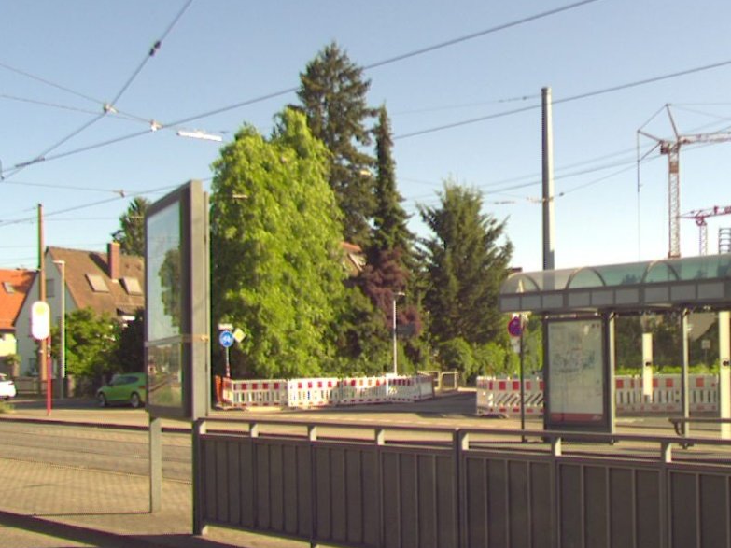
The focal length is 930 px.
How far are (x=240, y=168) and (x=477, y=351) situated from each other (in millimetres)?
22485

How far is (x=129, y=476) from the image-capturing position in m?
13.1

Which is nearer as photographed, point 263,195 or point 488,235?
point 263,195

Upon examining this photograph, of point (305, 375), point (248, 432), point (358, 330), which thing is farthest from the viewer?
point (358, 330)

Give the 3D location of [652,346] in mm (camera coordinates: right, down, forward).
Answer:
(4788, 1176, 15130)

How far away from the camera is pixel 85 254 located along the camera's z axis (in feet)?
230

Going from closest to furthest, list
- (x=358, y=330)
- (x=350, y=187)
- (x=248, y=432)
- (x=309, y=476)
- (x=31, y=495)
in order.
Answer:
1. (x=309, y=476)
2. (x=248, y=432)
3. (x=31, y=495)
4. (x=358, y=330)
5. (x=350, y=187)

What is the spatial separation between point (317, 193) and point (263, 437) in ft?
121

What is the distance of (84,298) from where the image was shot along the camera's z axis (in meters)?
66.3

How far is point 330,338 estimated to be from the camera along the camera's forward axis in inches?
1662

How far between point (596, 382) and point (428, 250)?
147ft

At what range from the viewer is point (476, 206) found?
59038 millimetres

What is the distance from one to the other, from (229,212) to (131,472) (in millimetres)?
26090

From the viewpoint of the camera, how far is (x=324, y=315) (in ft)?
137

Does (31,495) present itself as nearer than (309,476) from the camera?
No

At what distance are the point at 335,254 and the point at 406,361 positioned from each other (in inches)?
290

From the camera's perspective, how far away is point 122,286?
6954 cm

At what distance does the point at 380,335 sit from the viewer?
4240 centimetres

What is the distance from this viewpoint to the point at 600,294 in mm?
14281

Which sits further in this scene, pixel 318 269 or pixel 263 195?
pixel 318 269

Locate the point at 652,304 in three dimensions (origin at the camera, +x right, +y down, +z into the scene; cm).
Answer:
(438, 45, 1388)

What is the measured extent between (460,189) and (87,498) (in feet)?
167

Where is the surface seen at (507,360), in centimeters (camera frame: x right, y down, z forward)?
(972, 569, 6249)
